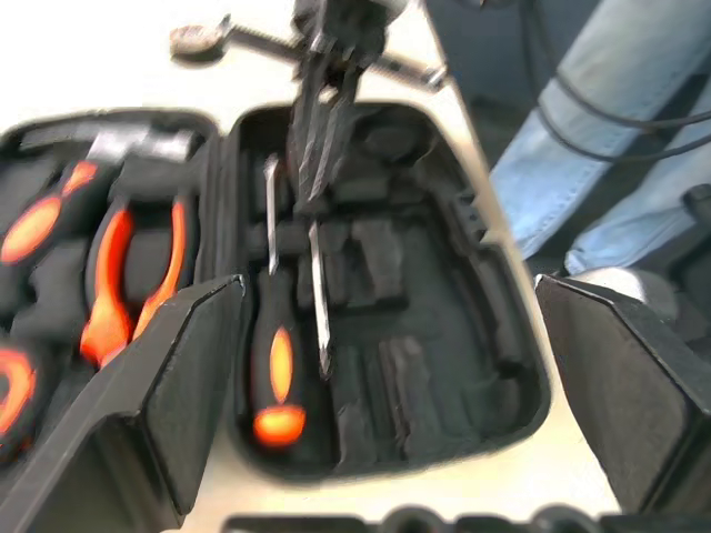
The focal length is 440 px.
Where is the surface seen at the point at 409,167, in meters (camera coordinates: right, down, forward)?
(0.036, -0.067, 0.292)

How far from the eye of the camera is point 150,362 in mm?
66

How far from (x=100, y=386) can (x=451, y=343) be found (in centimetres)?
18.3

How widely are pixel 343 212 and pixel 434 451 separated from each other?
0.489 ft

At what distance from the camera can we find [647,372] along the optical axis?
0.215 ft

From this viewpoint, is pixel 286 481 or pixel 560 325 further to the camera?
pixel 286 481

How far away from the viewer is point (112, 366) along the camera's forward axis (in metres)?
0.066

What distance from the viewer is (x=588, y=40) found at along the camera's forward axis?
0.618 metres

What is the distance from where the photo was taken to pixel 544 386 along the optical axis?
189mm

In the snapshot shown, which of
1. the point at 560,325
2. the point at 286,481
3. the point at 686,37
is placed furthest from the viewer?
the point at 686,37

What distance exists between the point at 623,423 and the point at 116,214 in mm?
253

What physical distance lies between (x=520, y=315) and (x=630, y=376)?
0.146 m

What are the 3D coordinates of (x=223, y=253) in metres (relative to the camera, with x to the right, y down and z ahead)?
(-0.068, -0.007, 0.226)

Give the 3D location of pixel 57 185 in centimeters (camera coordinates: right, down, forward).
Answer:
(-17.5, -4.8, 25.5)

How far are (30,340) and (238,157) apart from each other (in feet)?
0.487

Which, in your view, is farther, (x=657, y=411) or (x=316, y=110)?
(x=316, y=110)

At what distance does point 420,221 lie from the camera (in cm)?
27.5

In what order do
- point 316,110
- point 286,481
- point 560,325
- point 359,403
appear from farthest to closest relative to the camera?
point 316,110
point 359,403
point 286,481
point 560,325

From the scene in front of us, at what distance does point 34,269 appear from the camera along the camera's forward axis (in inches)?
8.54

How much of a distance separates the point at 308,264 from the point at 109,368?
6.61 inches

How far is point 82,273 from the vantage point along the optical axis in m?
0.218

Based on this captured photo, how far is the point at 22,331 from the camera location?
20.0cm

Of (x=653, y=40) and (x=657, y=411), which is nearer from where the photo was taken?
(x=657, y=411)
